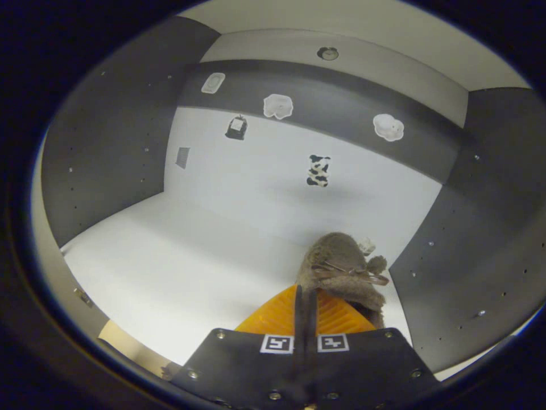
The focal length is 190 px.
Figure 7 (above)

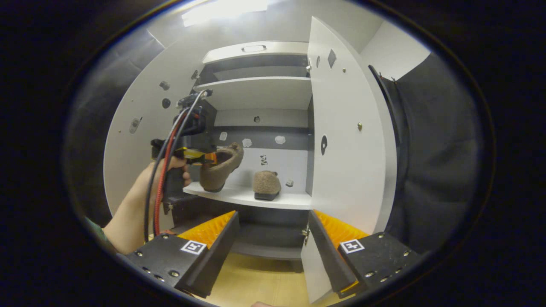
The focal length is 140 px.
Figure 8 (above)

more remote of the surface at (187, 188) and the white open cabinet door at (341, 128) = surface at (187, 188)
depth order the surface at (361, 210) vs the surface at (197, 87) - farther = surface at (197, 87)
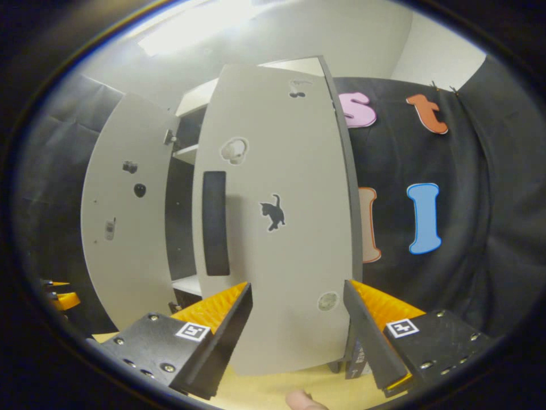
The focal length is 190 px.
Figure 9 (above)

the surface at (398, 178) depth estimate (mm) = 558
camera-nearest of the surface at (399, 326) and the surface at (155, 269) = surface at (399, 326)
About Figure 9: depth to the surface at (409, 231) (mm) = 532
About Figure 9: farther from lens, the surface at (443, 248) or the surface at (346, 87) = surface at (346, 87)
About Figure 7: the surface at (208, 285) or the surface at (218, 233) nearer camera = surface at (208, 285)
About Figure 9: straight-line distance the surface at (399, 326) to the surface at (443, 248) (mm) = 753
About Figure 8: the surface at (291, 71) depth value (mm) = 533
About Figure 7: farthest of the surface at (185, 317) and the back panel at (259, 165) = back panel at (259, 165)
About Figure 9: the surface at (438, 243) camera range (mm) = 481
